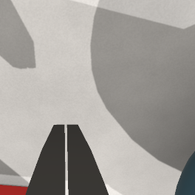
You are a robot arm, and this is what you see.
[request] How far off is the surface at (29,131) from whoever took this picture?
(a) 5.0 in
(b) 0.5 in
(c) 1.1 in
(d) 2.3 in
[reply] a
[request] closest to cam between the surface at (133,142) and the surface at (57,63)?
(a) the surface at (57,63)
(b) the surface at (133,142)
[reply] a
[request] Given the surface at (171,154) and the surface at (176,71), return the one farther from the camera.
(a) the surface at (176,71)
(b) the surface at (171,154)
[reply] b
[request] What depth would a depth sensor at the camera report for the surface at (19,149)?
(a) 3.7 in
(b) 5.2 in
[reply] b
